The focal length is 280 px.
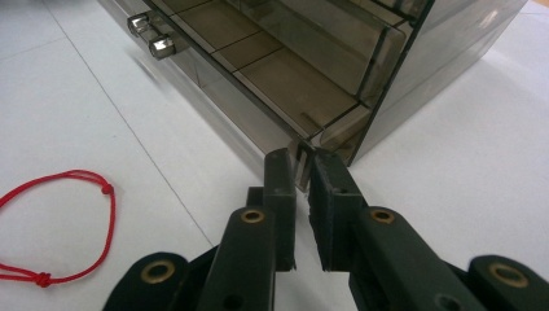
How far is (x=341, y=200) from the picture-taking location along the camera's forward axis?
0.231 feet

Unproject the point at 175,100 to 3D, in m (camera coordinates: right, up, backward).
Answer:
(-0.053, 0.029, -0.150)

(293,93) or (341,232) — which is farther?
(293,93)

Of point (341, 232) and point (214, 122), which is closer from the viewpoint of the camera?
point (341, 232)

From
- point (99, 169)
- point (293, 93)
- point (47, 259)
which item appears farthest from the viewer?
point (293, 93)

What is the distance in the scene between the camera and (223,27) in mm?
183

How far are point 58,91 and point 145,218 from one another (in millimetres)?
95

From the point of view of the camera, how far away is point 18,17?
18.5 centimetres

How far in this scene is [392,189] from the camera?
126mm

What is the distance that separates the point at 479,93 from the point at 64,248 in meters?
0.219

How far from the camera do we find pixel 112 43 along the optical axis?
175 millimetres

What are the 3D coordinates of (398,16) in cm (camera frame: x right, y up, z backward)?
(3.3, 3.7, -7.5)

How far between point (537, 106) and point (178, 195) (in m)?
0.198

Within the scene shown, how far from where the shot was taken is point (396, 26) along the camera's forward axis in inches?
3.00

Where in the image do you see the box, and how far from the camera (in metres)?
[304, 84], 0.156 metres

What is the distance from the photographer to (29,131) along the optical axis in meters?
0.136

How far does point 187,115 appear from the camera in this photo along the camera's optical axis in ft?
0.475

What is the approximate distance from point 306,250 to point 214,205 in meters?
0.042
